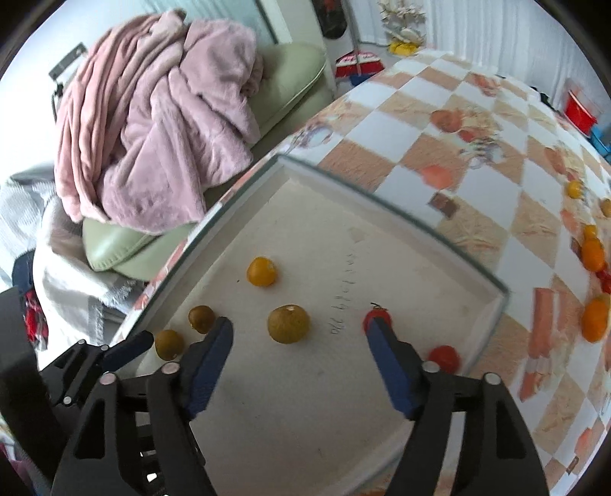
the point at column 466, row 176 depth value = 0.17 metres
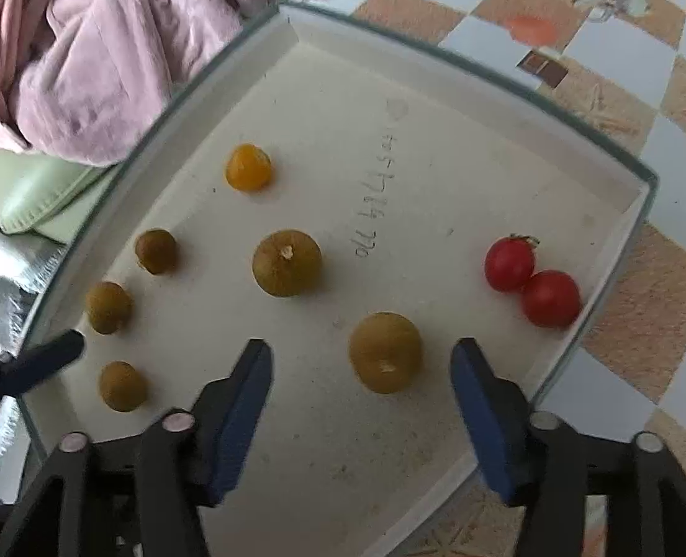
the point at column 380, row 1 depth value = 0.20 metres
